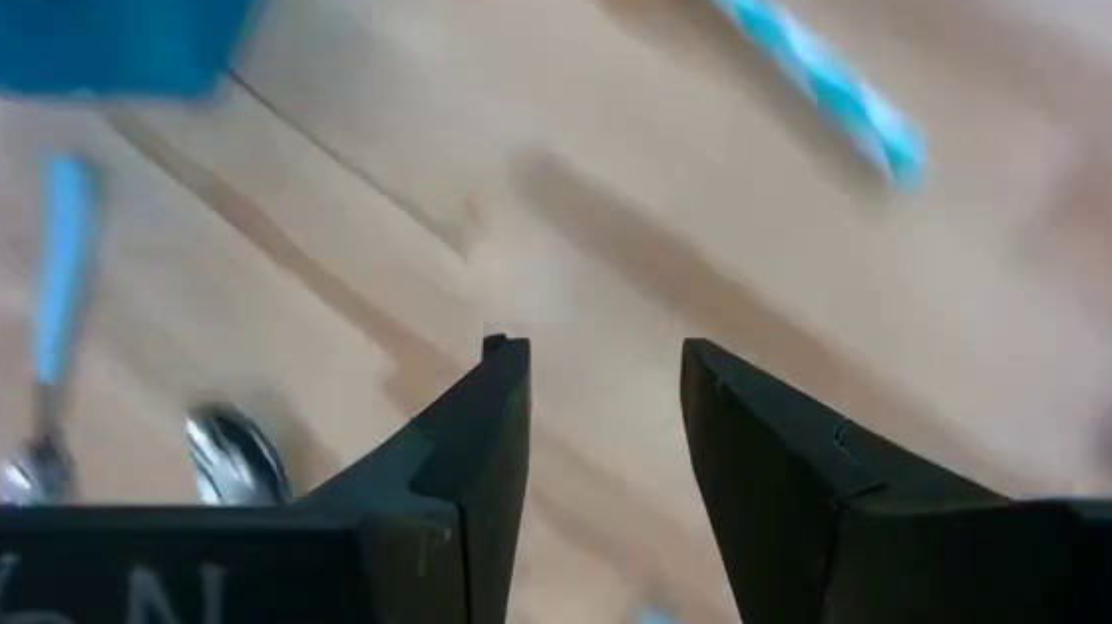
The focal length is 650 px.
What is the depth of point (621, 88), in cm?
20.1
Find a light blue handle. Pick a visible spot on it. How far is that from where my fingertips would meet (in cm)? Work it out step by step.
Where the fingertips would meet: at (621, 375), depth ≈ 10.9 cm
Light blue handle: at (70, 183), depth ≈ 25.6 cm
Ahead = object depth − fingertip depth = 25.6 − 10.9 = 14.7 cm
Right of the fingertips ≈ -20.5 cm
Down from the fingertips ≈ -5.1 cm
Total distance = √(ahead² + right² + down²) = √(14.7² + (-20.5)² + (-5.1)²) = 25.7 cm
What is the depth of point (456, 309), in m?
0.219
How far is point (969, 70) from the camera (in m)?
0.175
